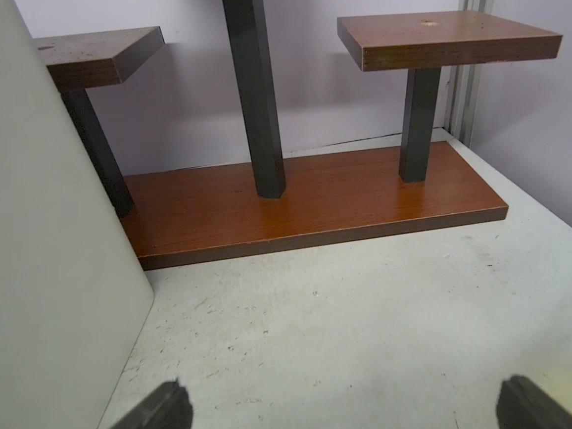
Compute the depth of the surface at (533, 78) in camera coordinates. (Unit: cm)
33 centimeters
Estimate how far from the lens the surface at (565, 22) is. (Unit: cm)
28 centimeters
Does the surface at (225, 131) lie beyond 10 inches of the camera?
Yep
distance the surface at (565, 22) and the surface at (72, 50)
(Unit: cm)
43 centimeters
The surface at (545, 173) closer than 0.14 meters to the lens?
Nope
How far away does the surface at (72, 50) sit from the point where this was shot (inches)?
11 inches
